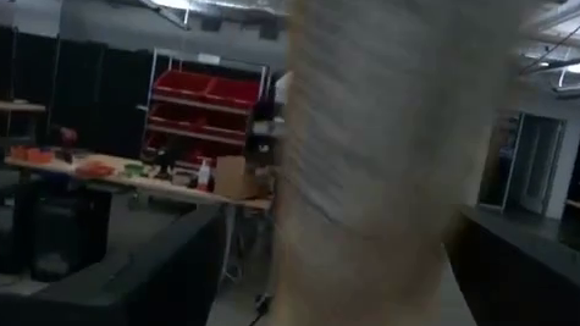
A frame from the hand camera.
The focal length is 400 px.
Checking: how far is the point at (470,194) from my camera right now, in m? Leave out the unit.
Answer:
0.088
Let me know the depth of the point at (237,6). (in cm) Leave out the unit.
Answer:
481.3
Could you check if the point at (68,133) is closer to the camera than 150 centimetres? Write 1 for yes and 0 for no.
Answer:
0
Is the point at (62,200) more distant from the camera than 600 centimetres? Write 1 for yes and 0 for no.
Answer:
0
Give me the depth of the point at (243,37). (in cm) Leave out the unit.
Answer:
496.2
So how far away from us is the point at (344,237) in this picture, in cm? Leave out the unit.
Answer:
8.8
